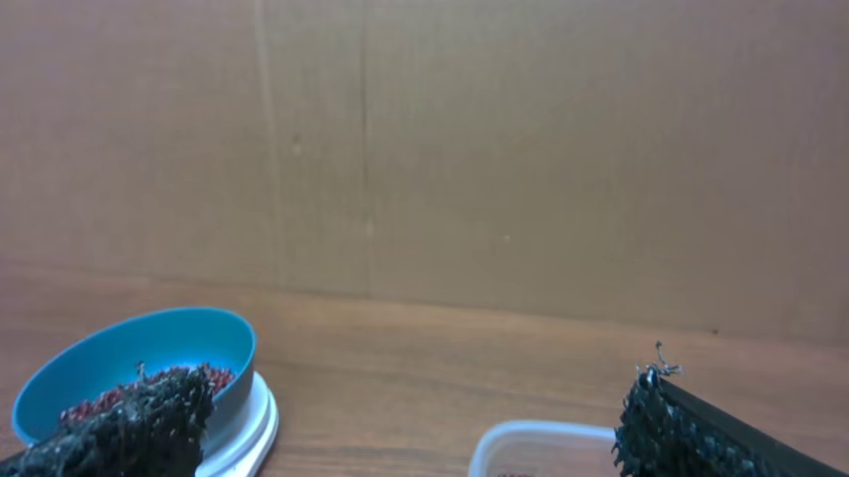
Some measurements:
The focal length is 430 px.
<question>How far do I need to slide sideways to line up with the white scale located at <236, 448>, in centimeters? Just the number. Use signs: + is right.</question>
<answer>-15</answer>
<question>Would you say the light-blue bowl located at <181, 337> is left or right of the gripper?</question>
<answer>left</answer>
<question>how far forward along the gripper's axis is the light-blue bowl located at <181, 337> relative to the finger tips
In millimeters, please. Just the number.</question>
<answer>272</answer>
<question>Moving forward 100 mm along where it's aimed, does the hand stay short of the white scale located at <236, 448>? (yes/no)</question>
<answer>yes</answer>
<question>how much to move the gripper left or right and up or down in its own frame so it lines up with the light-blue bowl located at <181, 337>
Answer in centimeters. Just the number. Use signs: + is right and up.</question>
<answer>[-24, -20]</answer>
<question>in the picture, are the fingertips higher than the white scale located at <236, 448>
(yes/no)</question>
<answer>yes</answer>
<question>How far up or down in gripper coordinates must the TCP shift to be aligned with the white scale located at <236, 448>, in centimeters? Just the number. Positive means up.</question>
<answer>-23</answer>
